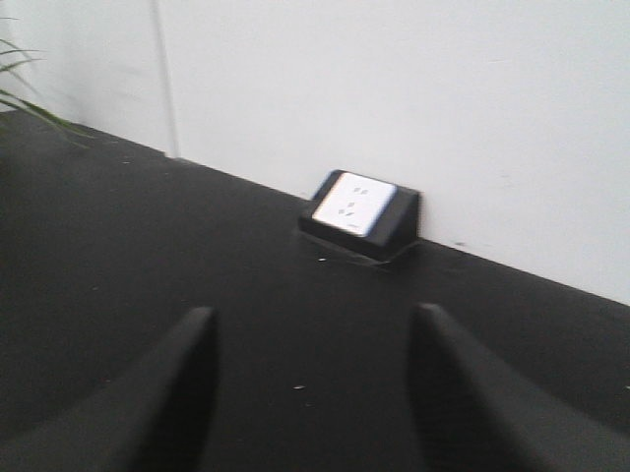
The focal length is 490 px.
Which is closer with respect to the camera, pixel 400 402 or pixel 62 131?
pixel 400 402

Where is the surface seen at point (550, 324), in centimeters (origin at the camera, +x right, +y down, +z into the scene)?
(23.6, 10.4, 49.6)

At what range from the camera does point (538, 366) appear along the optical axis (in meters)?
0.444

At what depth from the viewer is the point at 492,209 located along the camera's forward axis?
583 millimetres

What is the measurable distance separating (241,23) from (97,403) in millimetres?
748

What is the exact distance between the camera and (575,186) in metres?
0.511

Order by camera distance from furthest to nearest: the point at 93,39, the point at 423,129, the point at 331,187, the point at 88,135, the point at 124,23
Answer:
the point at 88,135 > the point at 93,39 > the point at 124,23 > the point at 331,187 > the point at 423,129

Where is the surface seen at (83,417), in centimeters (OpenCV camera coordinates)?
(-3.7, 3.1, 7.7)

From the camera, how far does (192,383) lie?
94 millimetres

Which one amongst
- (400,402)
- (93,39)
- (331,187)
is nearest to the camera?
(400,402)

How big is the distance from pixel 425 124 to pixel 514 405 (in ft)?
1.812

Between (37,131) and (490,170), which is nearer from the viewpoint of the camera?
(490,170)

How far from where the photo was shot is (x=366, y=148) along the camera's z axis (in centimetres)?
67.4

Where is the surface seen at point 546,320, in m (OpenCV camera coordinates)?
(0.234, 0.101, 0.501)

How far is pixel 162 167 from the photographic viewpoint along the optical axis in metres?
0.938

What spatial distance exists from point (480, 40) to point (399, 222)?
22.7 centimetres

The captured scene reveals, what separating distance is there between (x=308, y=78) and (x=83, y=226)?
39.8 centimetres

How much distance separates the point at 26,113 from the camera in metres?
1.344

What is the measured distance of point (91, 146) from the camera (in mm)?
1076

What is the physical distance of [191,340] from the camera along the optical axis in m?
0.098

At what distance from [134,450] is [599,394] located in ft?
1.479

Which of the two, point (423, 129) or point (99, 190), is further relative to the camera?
point (99, 190)

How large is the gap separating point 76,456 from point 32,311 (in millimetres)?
563
